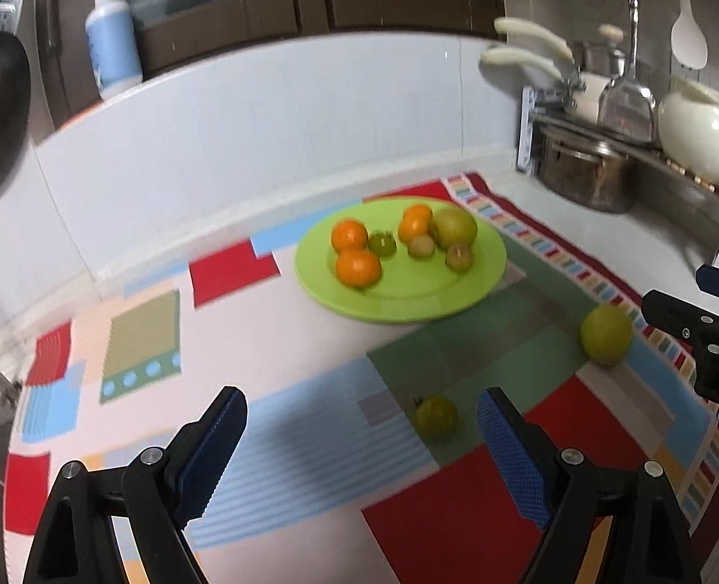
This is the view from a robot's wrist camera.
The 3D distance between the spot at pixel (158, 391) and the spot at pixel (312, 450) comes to 15.7 cm.
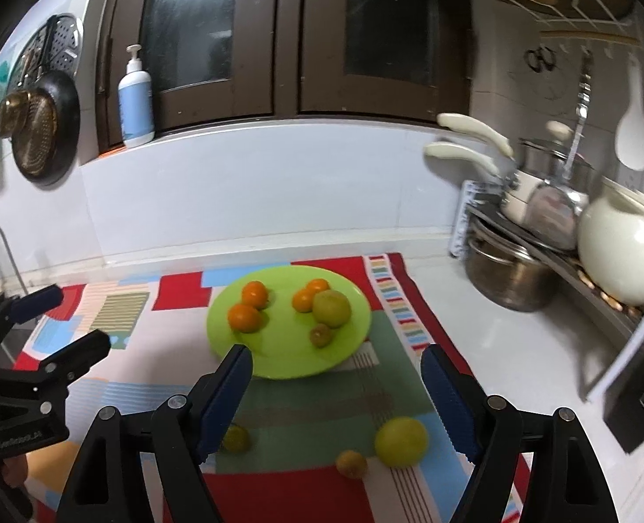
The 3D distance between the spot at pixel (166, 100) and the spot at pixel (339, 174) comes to 34.9 cm.
